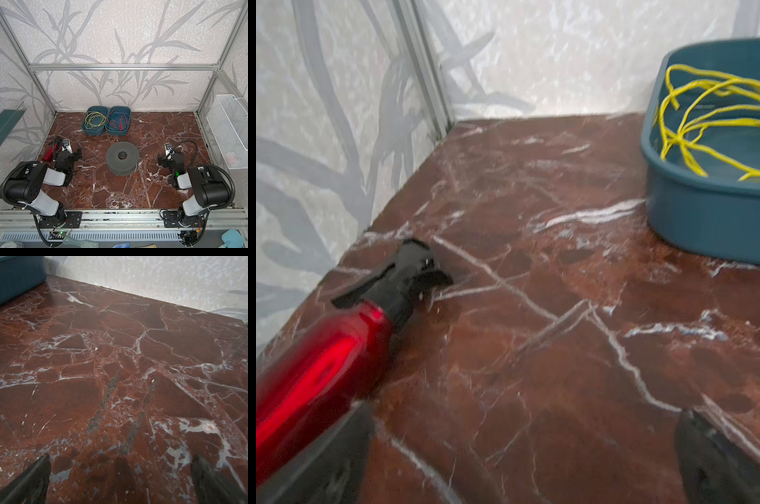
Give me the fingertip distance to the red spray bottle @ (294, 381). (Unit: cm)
The fingertips are 12.9 cm from the red spray bottle @ (294, 381).
